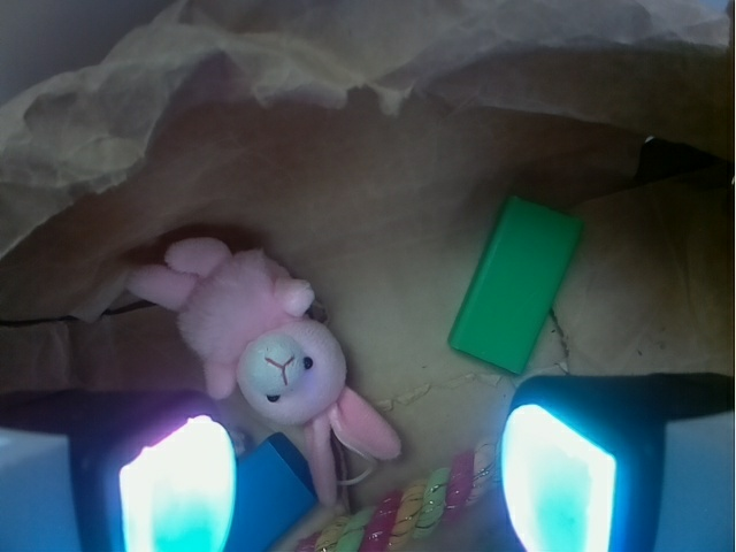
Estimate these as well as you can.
The true width of the green block seen at x=518, y=281 is 1.1 in.
The green block seen at x=518, y=281 appears at a camera distance of 5.3 in.
The physical length of the green block seen at x=518, y=281 comes to roughly 2.3 in.
The scene depth at the pink plush bunny seen at x=270, y=340 is 4.6 in.
The vector from the pink plush bunny seen at x=270, y=340 to the green block seen at x=518, y=281 has a length of 3.5 in.
